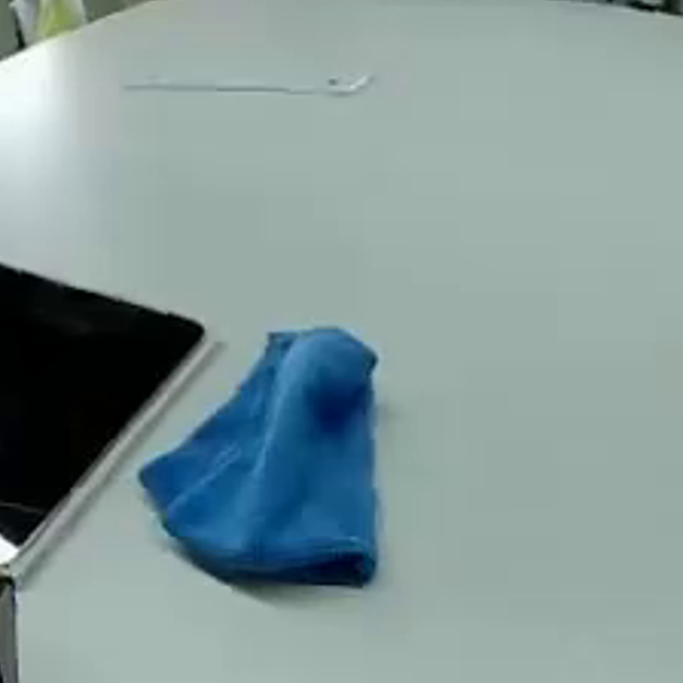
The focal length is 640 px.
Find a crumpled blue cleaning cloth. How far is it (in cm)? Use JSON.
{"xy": [272, 452], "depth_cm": 22.0}
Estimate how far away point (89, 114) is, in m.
0.598
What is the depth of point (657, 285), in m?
0.314
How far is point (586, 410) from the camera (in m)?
0.250
